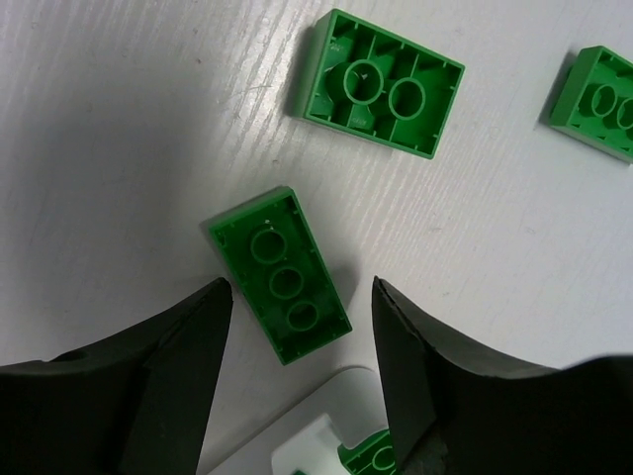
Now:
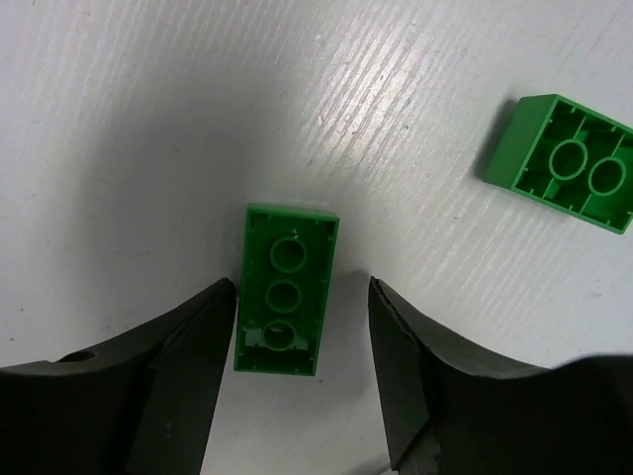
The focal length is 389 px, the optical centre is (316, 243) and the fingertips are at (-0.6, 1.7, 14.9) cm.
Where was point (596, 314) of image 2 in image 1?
[440, 247]
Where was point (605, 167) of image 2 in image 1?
[408, 90]
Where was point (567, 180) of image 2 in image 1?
[368, 105]
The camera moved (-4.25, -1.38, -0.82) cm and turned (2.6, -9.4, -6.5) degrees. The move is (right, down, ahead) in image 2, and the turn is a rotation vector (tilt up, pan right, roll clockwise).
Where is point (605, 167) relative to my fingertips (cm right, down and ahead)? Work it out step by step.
Same point in image 1: (408, 90)
Lens distortion: small
Corrected for the turn = (408, 90) rotated by (-2.6, 9.4, 6.5) degrees = (493, 117)
Parallax in x = 493 − 605 = -112 px
Pixels from centre = 493 − 316 = 177 px
Depth = (focal length × move right − pixels from centre × move ahead) / parallax = (389 × (-4.25) − 177 × (-0.82)) / (-112) = (-1653.25 − (-145.14)) / (-112) = -1508.11 / (-112) = 13.5 cm
Right of the camera = (x − centre x) × depth / focal length = (605 − 316) × 13.5 / 389 = 10.0 cm
Down from the camera = (y − centre y) × depth / focal length = (167 − 243) × 13.5 / 389 = -2.6 cm
From the fingertips = (right, down, depth) − fingertips = (10.0, -2.6, 13.5) − (-0.6, 1.7, 14.9) = (10.6, -4.3, -1.4) cm
Between the fingers? no
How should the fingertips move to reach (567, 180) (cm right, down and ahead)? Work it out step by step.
Same point in image 1: (368, 105)
Lens distortion: small
Corrected for the turn = (368, 105) rotated by (-2.6, 9.4, 6.5) degrees = (449, 130)
Parallax in x = 449 − 567 = -118 px
Pixels from centre = 449 − 316 = 133 px
Depth = (focal length × move right − pixels from centre × move ahead) / parallax = (389 × (-4.25) − 133 × (-0.82)) / (-118) = (-1653.25 − (-109.06)) / (-118) = -1544.19 / (-118) = 13.1 cm
Right of the camera = (x − centre x) × depth / focal length = (567 − 316) × 13.1 / 389 = 8.5 cm
Down from the camera = (y − centre y) × depth / focal length = (180 − 243) × 13.1 / 389 = -2.1 cm
From the fingertips = (right, down, depth) − fingertips = (8.5, -2.1, 13.1) − (-0.6, 1.7, 14.9) = (9.1, -3.8, -1.8) cm
Between the fingers? no
